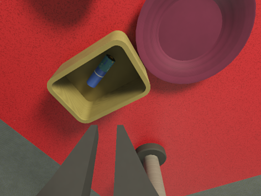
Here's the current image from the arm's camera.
camera depth of the bin at 111,86 (inches): 13.6
relative depth the spot at 7,175 wrt the spot at 244,65 (inches): 58.6
the plate at 195,21 depth (from camera) (inches): 11.1
